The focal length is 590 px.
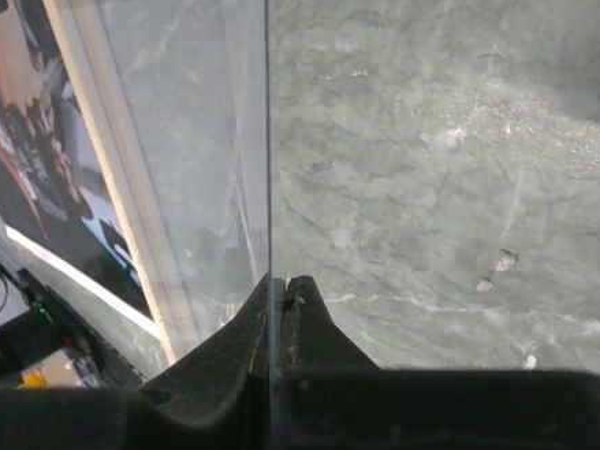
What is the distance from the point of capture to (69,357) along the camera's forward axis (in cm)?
76.6

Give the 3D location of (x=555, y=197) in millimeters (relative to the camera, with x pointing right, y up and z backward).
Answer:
(73, 8, -168)

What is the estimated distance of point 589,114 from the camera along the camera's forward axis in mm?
150

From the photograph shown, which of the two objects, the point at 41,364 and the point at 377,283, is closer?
the point at 377,283

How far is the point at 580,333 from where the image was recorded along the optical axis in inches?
7.20

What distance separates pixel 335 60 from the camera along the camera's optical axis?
0.679 feet

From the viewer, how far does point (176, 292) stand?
1.308 feet

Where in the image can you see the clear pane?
[201,86]

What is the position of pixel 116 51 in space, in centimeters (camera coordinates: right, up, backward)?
(-9.9, 9.4, -32.0)

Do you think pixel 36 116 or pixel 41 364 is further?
pixel 41 364

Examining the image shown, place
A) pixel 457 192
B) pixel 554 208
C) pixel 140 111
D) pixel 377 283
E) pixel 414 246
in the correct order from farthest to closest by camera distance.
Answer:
pixel 140 111
pixel 377 283
pixel 414 246
pixel 457 192
pixel 554 208

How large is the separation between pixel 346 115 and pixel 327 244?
0.216 ft

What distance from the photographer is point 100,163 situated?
1.211 feet

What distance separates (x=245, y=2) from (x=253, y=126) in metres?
0.055

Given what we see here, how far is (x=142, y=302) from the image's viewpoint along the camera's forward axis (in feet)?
1.530

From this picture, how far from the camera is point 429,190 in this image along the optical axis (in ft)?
0.665

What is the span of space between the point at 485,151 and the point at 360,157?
54mm

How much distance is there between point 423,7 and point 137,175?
0.239 metres
